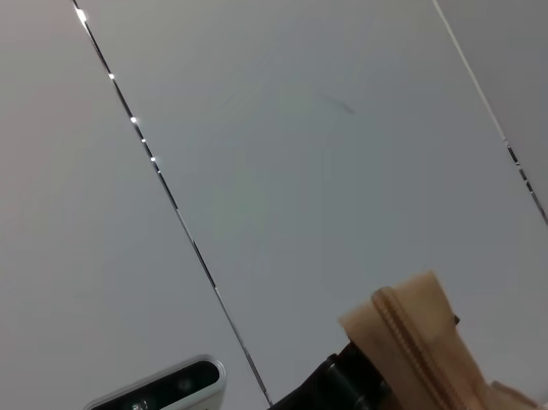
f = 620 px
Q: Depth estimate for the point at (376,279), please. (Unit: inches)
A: Roughly 29.3 inches
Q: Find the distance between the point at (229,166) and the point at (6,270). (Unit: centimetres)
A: Roughly 27.2 centimetres
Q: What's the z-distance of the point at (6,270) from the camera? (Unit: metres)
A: Roughly 0.696 metres
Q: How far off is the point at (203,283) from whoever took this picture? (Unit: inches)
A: Roughly 28.3 inches
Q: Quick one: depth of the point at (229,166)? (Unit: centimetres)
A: Roughly 73.3 centimetres
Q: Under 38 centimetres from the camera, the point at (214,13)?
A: No
